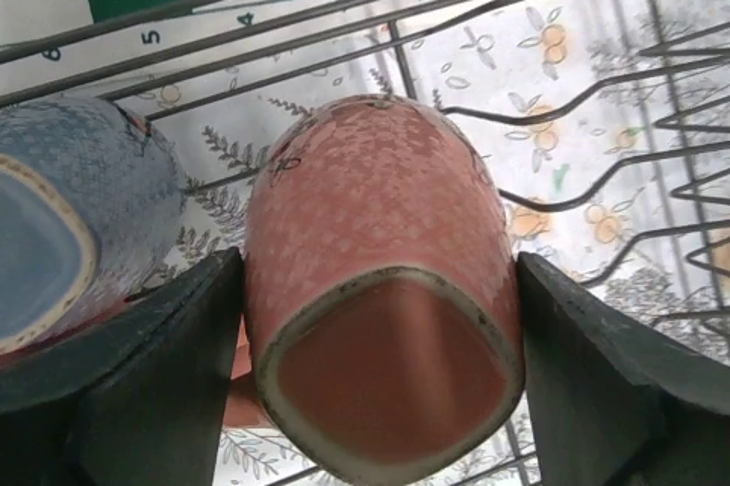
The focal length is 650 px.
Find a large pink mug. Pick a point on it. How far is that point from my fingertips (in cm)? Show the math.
Where the fingertips would meet: pixel (378, 266), depth ≈ 14.9 cm
Large pink mug: pixel (382, 294), depth ≈ 11.0 cm
Ahead = object depth - fingertip depth = 11.0 - 14.9 = -3.9 cm
Right of the fingertips ≈ 0.1 cm
Down from the fingertips ≈ 0.0 cm
Total distance = sqrt(ahead^2 + right^2 + down^2) = sqrt((-3.9)^2 + 0.1^2 + 0.0^2) = 3.9 cm
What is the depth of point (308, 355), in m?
0.112
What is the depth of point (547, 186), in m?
0.290
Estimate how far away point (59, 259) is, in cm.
14.7
